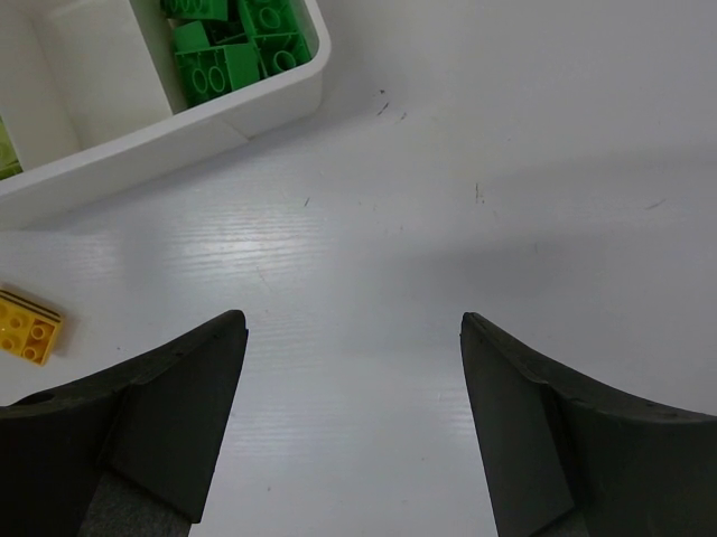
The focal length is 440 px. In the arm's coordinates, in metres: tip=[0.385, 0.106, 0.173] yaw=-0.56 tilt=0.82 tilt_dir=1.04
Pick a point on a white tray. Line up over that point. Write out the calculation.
White tray: pixel (98, 120)
Spot straight below the gripper: (368, 281)
Gap right in the picture: about -0.182 m
Gap up in the picture: about 0.108 m
Picture right, in the arm's axes = (cos(yaw), sin(yaw)) = (cos(-0.56), sin(-0.56)) = (0.847, -0.531)
Picture up, in the arm's axes = (-sin(yaw), cos(yaw)) = (0.531, 0.847)
Move = gap right * picture right + gap up * picture up = -0.182 * (0.847, -0.531) + 0.108 * (0.531, 0.847) = (-0.097, 0.188) m
New position = tip + move = (0.385, 0.106) + (-0.097, 0.188) = (0.288, 0.294) m
Distance to move = sqrt((-0.097)^2 + 0.188^2) = 0.212 m
Lined up already (within 0.02 m)? 0.212 >= 0.02, so no
